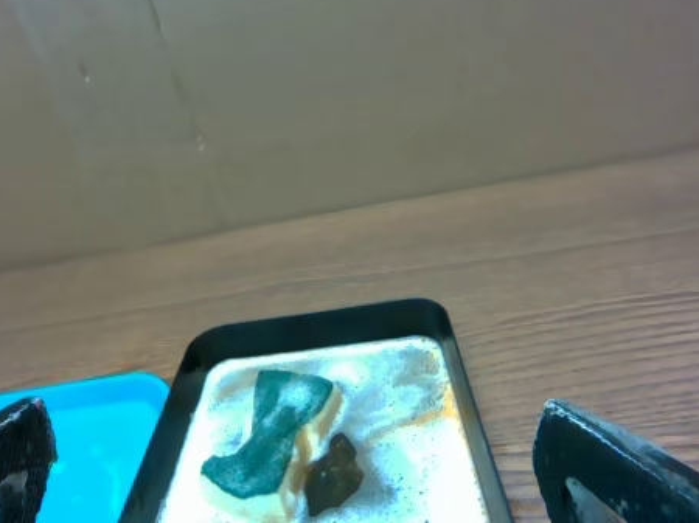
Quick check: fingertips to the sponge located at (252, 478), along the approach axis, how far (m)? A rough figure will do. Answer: 0.12
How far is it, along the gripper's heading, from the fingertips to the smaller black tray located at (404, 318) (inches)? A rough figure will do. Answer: 9
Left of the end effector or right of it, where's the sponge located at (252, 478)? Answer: left
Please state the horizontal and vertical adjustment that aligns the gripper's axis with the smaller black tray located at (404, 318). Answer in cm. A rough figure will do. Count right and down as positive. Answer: (+8, +13)
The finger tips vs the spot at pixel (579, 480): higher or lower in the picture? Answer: higher
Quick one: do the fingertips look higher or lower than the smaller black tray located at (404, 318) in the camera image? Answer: lower
